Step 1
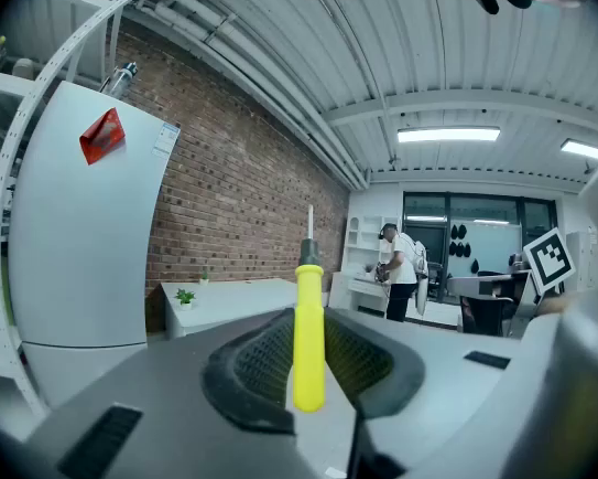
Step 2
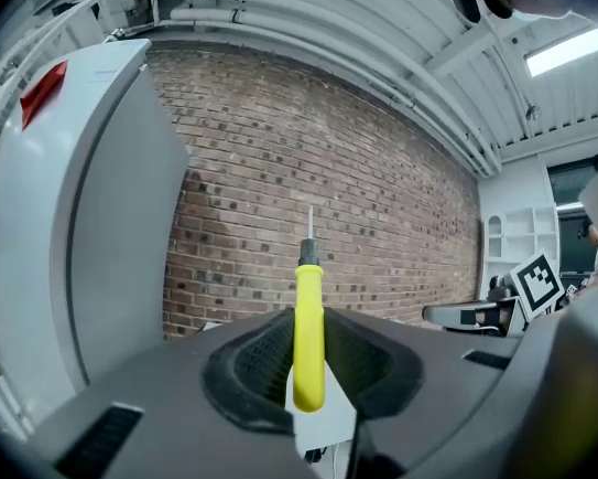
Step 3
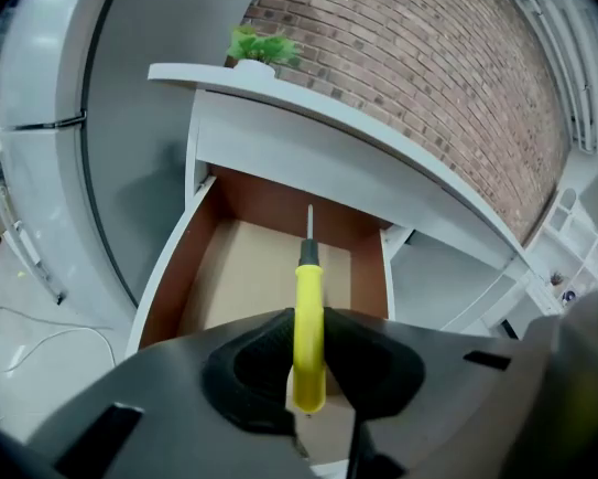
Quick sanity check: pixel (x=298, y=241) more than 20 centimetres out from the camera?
Yes
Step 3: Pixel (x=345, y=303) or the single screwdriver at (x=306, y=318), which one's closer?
The single screwdriver at (x=306, y=318)
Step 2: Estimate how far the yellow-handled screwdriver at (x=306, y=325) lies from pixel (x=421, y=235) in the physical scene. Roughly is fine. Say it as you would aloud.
One hundred forty-two centimetres
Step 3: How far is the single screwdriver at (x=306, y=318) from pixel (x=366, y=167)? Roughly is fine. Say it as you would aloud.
Sixteen centimetres
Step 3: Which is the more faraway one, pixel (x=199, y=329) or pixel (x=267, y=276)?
Pixel (x=267, y=276)
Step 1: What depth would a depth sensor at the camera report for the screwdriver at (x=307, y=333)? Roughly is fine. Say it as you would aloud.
Ten centimetres
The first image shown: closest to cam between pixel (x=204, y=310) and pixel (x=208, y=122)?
Pixel (x=204, y=310)
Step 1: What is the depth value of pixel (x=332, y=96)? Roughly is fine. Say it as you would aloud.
One hundred forty-nine centimetres
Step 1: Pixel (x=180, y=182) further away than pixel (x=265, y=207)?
No
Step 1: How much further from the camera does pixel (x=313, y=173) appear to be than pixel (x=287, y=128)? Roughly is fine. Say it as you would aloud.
Fifty-two centimetres
